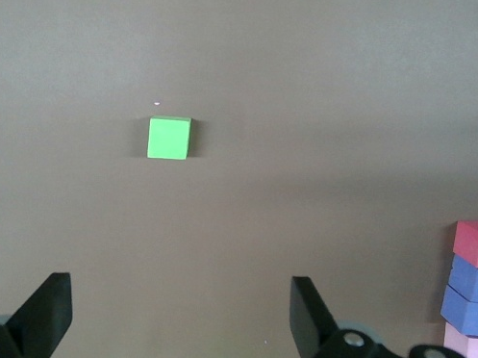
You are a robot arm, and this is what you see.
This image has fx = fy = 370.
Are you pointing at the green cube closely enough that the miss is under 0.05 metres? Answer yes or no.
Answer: No
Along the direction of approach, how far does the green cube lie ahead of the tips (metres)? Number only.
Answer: 0.411
